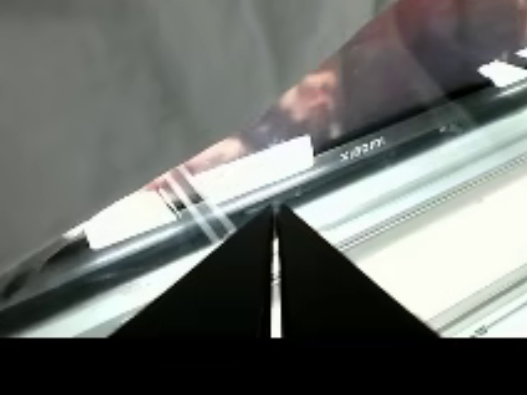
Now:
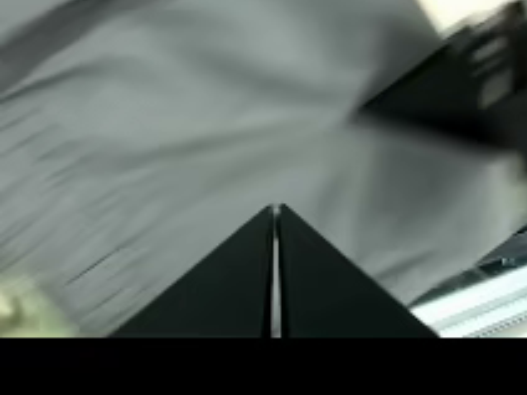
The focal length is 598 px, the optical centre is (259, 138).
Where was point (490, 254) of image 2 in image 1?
[433, 122]
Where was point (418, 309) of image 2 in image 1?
[341, 193]
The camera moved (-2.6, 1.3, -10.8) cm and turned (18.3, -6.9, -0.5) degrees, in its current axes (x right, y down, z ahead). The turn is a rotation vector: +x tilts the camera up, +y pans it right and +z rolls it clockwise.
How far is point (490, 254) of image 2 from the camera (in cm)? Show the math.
In image 1: (433, 122)
Lens distortion: small
Without the rotation = (433, 122) rotated by (-18.3, 6.9, 0.5) degrees = (524, 324)
Disparity in y = 324 - 254 = 70 px
Pixels from centre = 324 - 138 = 186 px
Depth = (focal length * move down - pixels from centre * move ahead) / disparity = (598 * 1.3 - 186 * (-10.8)) / 70 = (777.4 - (-2008.8)) / 70 = 2786.2 / 70 = 39.8 cm
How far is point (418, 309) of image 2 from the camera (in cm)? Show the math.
In image 1: (341, 193)
Lens distortion: small
Without the rotation = (341, 193) rotated by (-18.3, 6.9, 0.5) degrees = (426, 404)
Disparity in y = 404 - 309 = 95 px
Pixels from centre = 404 - 138 = 266 px
Depth = (focal length * move down - pixels from centre * move ahead) / disparity = (598 * 1.3 - 266 * (-10.8)) / 95 = (777.4 - (-2872.8)) / 95 = 3650.2 / 95 = 38.4 cm
